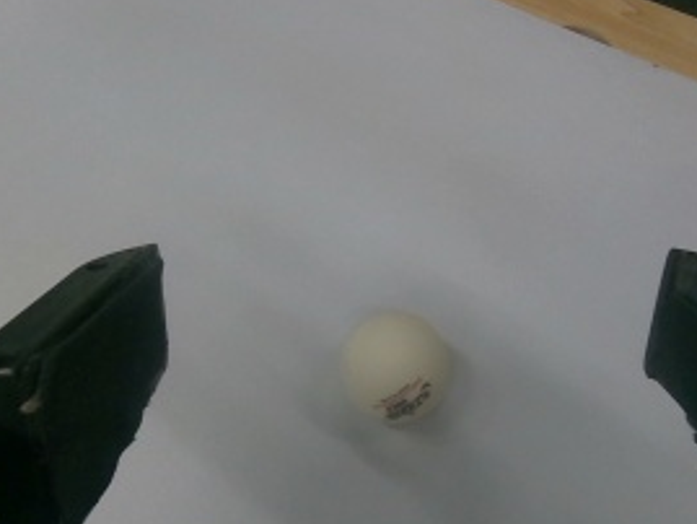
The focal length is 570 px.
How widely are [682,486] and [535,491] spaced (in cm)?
5.5

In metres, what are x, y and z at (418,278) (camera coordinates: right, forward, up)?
(0.031, 0.250, -0.007)

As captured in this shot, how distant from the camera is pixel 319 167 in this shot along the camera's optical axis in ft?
0.928

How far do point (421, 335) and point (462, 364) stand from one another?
0.142ft

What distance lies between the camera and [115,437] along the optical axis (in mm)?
75

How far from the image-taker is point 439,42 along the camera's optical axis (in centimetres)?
33.7

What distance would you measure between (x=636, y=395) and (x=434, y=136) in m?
0.156

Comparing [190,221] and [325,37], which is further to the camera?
[325,37]

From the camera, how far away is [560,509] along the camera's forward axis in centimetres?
20.2

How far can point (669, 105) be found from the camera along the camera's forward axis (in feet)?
1.034

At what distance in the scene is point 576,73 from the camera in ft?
1.072

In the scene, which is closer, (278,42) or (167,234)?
(167,234)

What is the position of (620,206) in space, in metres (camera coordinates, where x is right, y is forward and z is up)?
(0.134, 0.275, 0.027)

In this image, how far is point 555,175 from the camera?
28.5 centimetres

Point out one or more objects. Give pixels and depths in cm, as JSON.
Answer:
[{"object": "ball", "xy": [397, 367], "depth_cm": 19.1}]

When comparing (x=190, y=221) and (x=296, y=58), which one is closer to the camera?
(x=190, y=221)

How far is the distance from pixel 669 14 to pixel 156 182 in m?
0.371

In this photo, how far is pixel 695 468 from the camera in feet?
0.691
